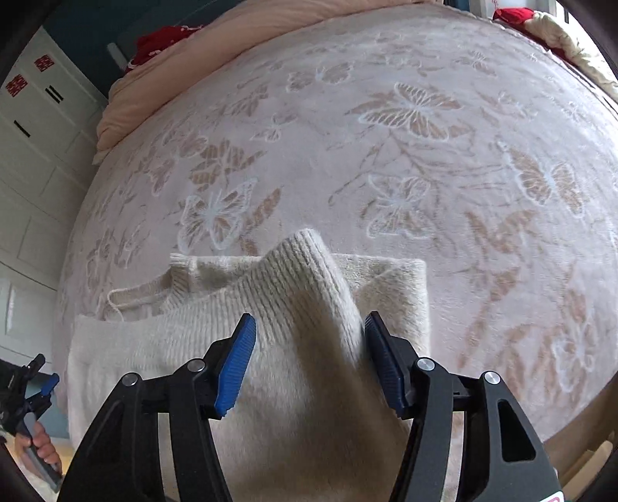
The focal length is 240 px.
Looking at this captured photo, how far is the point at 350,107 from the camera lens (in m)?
0.259

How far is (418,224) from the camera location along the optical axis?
0.175 m

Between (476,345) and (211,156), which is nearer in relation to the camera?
(476,345)

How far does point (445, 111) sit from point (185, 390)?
0.337 m

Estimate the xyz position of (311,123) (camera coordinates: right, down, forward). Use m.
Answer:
(0.001, -0.173, 0.267)

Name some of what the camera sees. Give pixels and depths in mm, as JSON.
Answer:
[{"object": "bed", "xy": [425, 155], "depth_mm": 198}, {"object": "peach duvet", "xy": [155, 97], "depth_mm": 580}]

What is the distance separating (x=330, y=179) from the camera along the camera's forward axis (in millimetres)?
220

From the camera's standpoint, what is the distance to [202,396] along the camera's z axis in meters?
0.063

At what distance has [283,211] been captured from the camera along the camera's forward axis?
0.222 m

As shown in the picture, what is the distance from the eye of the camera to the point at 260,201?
0.238 meters

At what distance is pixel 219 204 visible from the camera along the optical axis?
0.851 feet

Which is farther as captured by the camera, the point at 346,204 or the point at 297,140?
the point at 297,140

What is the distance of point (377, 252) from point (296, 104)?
26.4 centimetres

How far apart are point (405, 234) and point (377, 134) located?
126mm

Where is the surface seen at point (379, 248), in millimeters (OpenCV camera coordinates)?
(53, -9, 178)

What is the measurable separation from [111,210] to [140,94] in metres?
0.552

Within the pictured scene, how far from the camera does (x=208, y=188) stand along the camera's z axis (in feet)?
0.920
